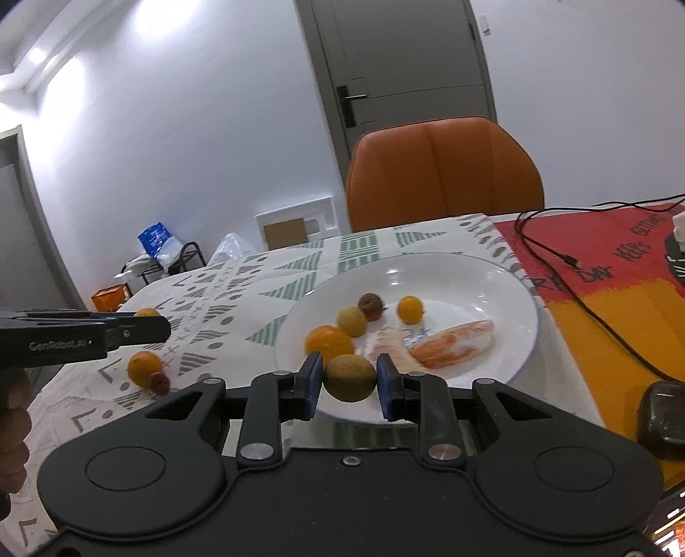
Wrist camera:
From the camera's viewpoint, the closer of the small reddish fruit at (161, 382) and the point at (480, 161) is the small reddish fruit at (161, 382).
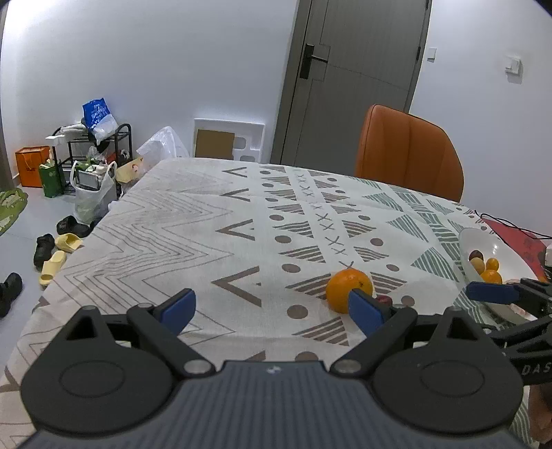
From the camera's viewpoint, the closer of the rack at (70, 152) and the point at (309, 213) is the point at (309, 213).
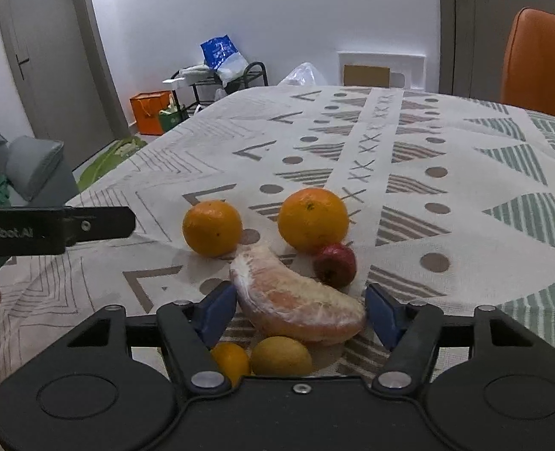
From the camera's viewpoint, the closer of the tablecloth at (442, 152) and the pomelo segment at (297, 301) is the pomelo segment.
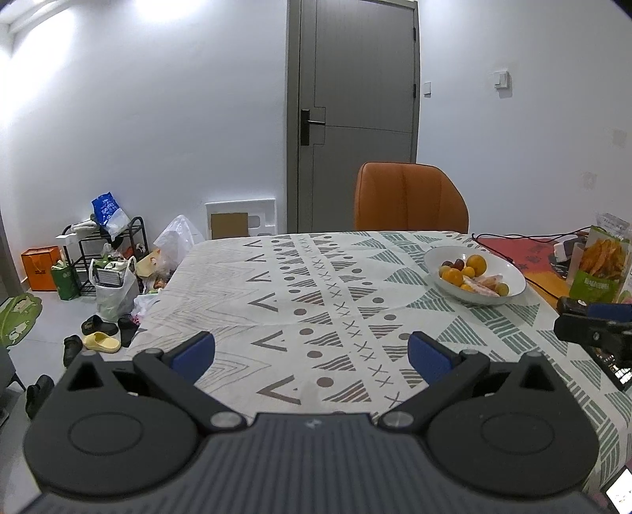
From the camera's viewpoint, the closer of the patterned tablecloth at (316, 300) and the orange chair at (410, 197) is the patterned tablecloth.
